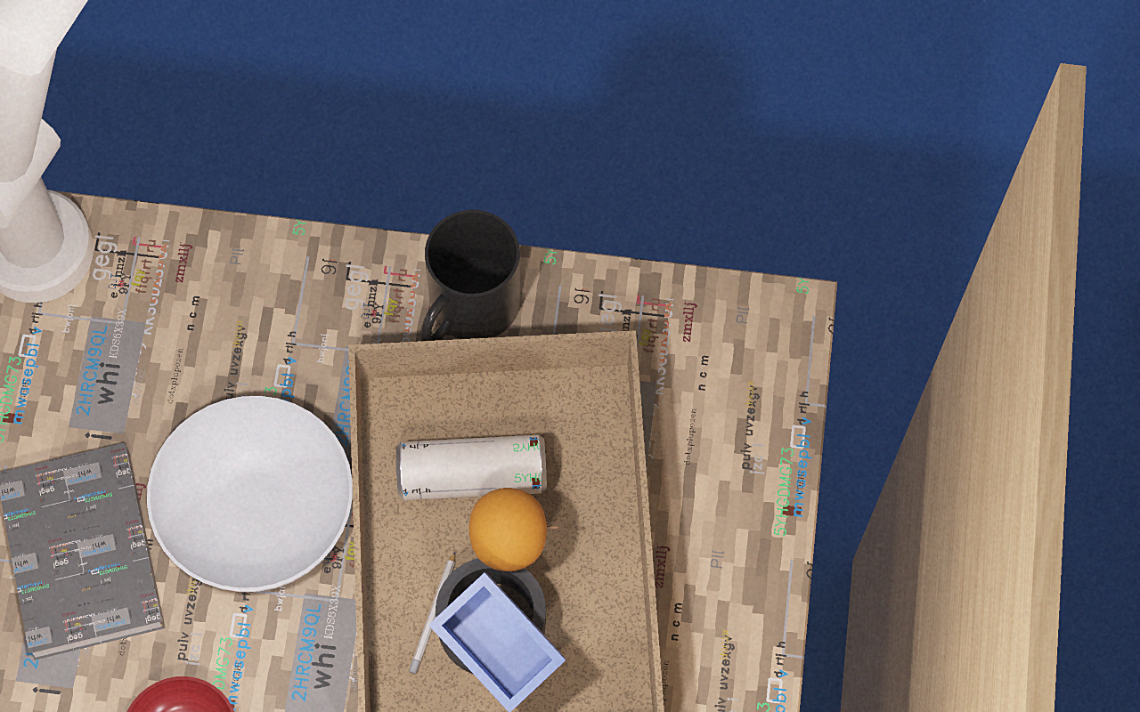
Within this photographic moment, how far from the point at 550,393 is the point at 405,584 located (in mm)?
225

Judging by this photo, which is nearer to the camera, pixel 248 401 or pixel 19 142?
pixel 19 142

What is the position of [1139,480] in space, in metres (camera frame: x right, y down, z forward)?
(0.747, 0.163, 3.205)

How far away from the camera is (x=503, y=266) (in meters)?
2.31

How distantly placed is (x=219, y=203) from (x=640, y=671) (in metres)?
1.37

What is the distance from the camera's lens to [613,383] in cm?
227.2

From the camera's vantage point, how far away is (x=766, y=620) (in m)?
2.19

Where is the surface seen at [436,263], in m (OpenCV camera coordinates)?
(-0.124, -0.086, 2.275)

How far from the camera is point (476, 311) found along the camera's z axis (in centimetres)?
222.0

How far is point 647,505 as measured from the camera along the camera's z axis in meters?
2.15

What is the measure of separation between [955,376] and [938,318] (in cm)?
96.8

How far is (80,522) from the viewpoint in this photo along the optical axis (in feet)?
7.20

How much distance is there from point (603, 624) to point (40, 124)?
2.171 feet

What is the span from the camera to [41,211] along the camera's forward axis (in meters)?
2.19

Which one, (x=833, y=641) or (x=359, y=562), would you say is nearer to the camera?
(x=359, y=562)

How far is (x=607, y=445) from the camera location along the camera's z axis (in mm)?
2250

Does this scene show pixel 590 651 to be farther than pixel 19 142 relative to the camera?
Yes

